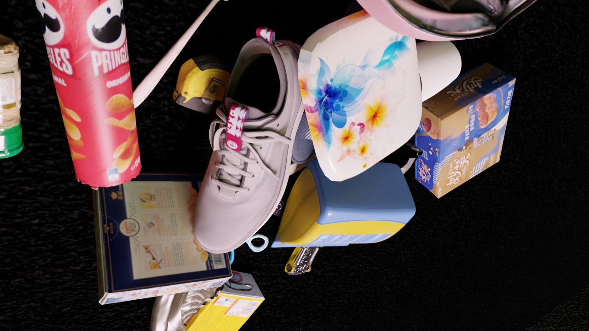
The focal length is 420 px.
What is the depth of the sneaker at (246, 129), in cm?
45.9
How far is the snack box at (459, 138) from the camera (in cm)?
76.1
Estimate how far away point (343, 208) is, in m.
0.62
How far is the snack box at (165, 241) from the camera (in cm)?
50.8
